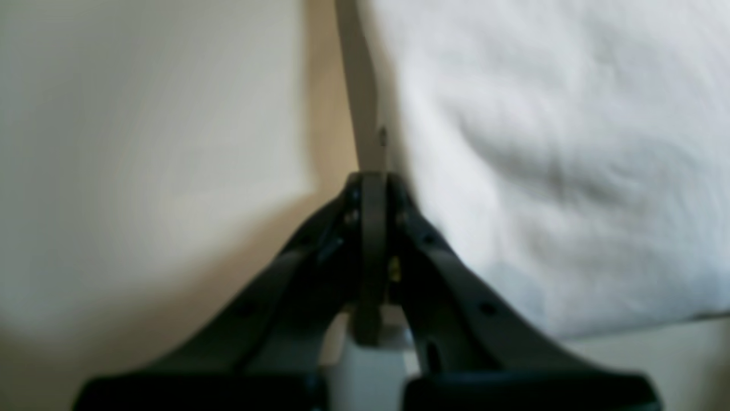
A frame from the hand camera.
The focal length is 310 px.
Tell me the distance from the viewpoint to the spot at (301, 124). 13.0cm
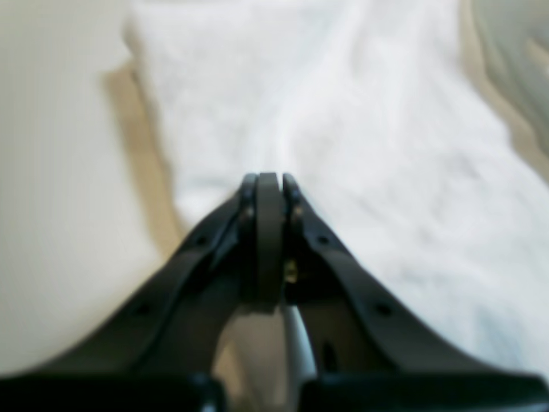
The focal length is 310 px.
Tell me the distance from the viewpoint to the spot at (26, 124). 14.3cm
